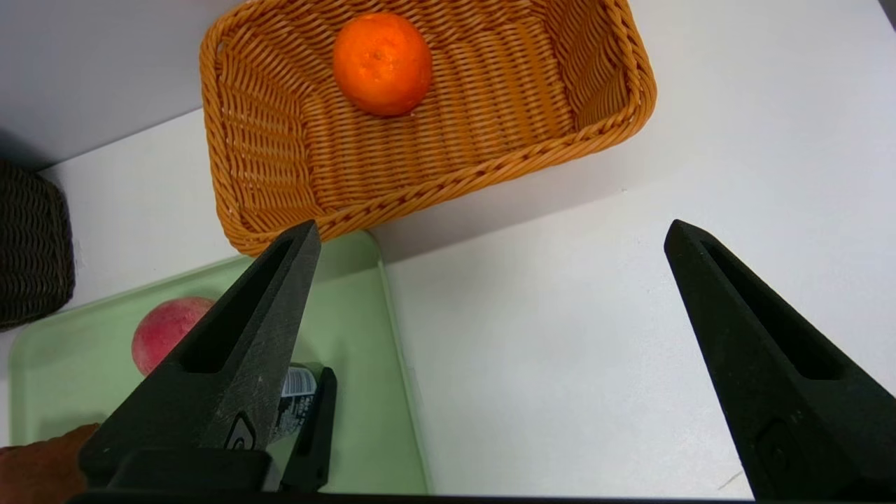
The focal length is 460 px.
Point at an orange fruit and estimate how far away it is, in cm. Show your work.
Pixel: (381, 51)
Edge pixels: (333, 64), (431, 64)
Span in pixels = 431 - 333 = 98 px
True span ≈ 6.9 cm
Depth = focal length × true span / span in pixels = 460 × 6.9 / 98 = 32.4 cm
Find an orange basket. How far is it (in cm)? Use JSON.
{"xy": [542, 95], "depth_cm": 35.3}
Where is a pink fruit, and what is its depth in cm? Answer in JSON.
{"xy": [166, 324], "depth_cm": 32.7}
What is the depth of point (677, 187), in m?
0.336
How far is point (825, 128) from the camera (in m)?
0.322
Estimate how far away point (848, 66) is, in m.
0.327
